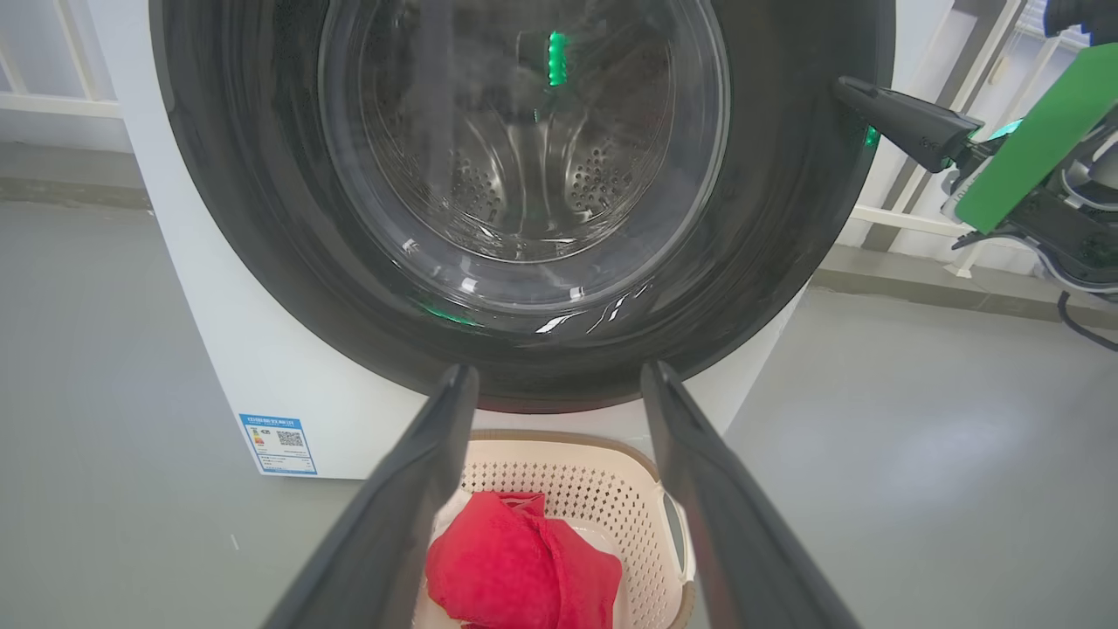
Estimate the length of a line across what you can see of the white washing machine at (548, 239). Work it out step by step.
Actual size: about 57.5 cm
Edges: (166, 239), (833, 239)
Apparent size = 833 - 166 = 667 px
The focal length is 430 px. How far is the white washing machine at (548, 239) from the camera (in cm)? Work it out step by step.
Depth = focal length * actual size / apparent size = 430 * 57.5 / 667 = 37.1 cm
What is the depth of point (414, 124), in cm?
36.0
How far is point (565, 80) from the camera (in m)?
0.35
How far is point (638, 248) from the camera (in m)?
0.41
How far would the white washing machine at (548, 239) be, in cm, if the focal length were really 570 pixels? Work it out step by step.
Depth = focal length * actual size / apparent size = 570 * 57.5 / 667 = 49.1 cm
